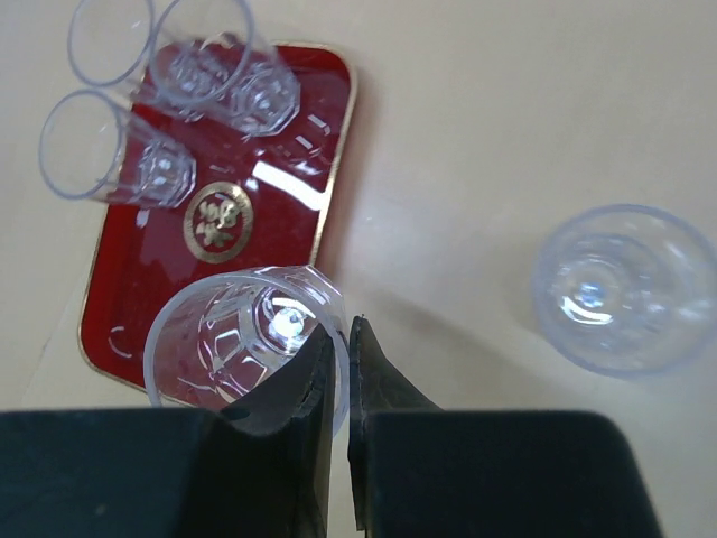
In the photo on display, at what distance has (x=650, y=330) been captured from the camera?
0.716 feet

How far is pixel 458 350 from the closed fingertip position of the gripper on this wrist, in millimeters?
118

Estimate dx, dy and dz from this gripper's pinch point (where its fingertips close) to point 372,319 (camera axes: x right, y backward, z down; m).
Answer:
(0.012, -0.115, 0.009)

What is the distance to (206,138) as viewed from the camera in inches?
12.08

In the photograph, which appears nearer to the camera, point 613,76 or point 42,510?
point 42,510

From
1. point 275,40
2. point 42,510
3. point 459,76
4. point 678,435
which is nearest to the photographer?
point 42,510

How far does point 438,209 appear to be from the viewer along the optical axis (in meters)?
0.256

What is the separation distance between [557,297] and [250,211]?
194mm

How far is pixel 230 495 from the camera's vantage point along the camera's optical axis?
0.125ft

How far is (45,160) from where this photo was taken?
0.359 meters

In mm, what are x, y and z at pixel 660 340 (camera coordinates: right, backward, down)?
(148, -217, 34)

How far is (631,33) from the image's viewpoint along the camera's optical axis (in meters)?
0.229

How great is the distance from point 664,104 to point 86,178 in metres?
0.389

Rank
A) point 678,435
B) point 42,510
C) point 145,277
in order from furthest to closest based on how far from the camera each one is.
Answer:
point 145,277, point 678,435, point 42,510

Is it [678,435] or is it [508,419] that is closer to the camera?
[508,419]

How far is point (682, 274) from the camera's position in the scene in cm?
21.5

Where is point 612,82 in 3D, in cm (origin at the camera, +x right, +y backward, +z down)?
(13.2, -23.0, -10.0)

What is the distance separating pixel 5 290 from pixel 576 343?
1.426 feet

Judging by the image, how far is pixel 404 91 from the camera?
266mm

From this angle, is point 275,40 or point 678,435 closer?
point 678,435

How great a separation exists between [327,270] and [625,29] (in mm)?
209

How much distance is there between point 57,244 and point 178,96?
0.172 metres

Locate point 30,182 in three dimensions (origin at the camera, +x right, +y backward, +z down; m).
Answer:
(-0.276, -0.366, -0.075)

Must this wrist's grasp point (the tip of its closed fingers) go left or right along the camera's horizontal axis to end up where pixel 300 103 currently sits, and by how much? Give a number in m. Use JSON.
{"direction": "left", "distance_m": 0.033}

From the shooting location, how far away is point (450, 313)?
25.0cm

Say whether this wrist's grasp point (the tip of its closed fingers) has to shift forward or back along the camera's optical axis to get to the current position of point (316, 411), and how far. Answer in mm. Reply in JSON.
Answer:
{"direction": "back", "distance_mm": 74}
